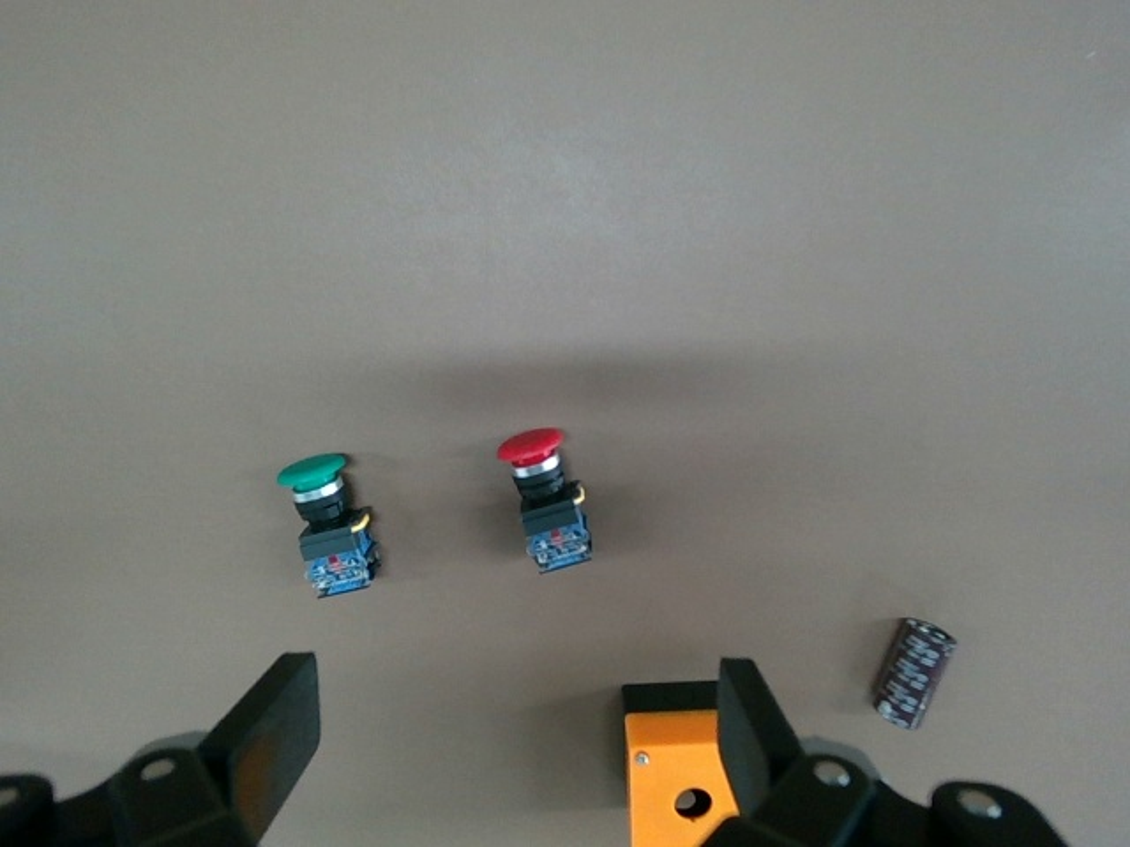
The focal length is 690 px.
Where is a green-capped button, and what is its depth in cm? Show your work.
Pixel: (315, 472)
Opposite edges: (280, 483), (345, 462)
Span in pixels = √((345 − 280)² + (483 − 462)²) = 68 px
Physical span ≈ 3.7 cm
Distance from the camera = focal length × physical span / span in pixels = 690 × 3.7 / 68 = 37.5 cm
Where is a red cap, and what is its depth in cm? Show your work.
Pixel: (532, 445)
Opposite edges: (500, 458), (562, 437)
Span in pixels = √((562 − 500)² + (458 − 437)²) = 65 px
Physical span ≈ 3.6 cm
Distance from the camera = focal length × physical span / span in pixels = 690 × 3.6 / 65 = 38.2 cm
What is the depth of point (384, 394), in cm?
40.1
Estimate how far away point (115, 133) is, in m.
0.369
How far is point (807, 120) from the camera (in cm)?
37.1
